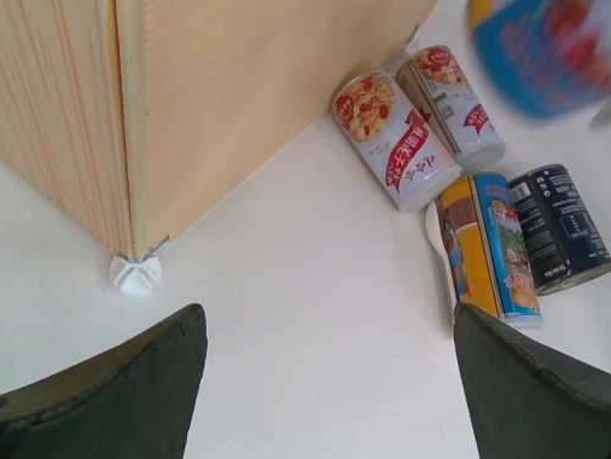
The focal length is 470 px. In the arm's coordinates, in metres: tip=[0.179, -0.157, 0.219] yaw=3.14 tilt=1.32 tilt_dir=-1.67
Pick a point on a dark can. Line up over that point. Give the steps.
Dark can: at (569, 255)
Where the gripper would land: (229, 402)
Gap right in the picture ~ 0.276 m
Gap up in the picture ~ 0.126 m
Picture right, in the arm's axes = (cos(yaw), sin(yaw)) = (cos(3.14), sin(3.14)) = (-1.000, 0.002)
Picture up, in the arm's axes = (-sin(yaw), cos(yaw)) = (-0.002, -1.000)
Move = gap right * picture right + gap up * picture up = 0.276 * (-1.000, 0.002) + 0.126 * (-0.002, -1.000) = (-0.276, -0.125) m
Target = tip + move = (0.179, -0.157) + (-0.276, -0.125) = (-0.097, -0.282) m
Length of the move = sqrt((-0.276)**2 + (-0.125)**2) = 0.303 m
Already lined up (within 0.02 m)? 0.303 >= 0.02, so no
